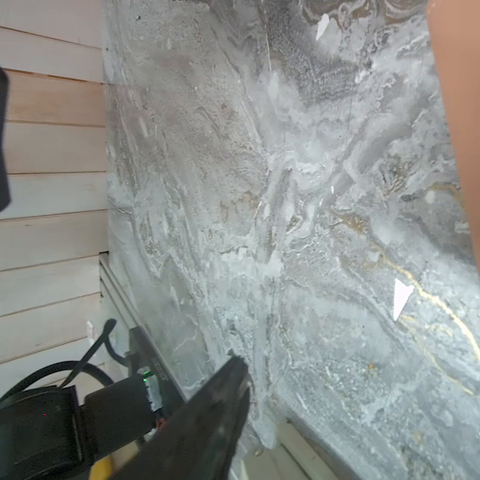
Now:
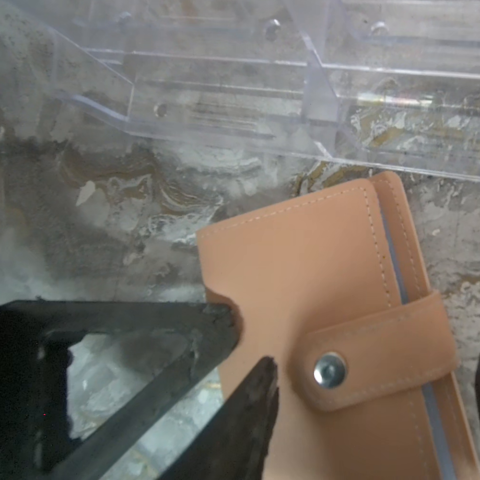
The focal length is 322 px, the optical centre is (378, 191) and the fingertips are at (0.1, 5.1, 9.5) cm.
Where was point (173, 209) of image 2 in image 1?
[396, 17]
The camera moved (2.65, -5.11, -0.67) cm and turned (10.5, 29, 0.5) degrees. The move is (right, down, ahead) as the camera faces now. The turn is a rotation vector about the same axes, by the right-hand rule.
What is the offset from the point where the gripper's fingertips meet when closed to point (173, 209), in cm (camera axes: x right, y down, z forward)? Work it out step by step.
Same point in image 1: (396, 17)
Lens distortion: small, but non-square pixels can throw off triangulation
Depth by eye: about 14.1 cm
Right of the camera = (x - centre x) * depth / focal length = (173 - 378) * 14.1 / 322 = -9.0 cm
Down from the camera = (y - centre y) * depth / focal length = (209 - 191) * 14.1 / 322 = 0.8 cm
From the fingertips = (right, down, depth) - fingertips = (-9.0, 0.8, 14.1) - (0.1, 5.1, 9.5) = (-9.1, -4.3, 4.6) cm
Between the fingers? no
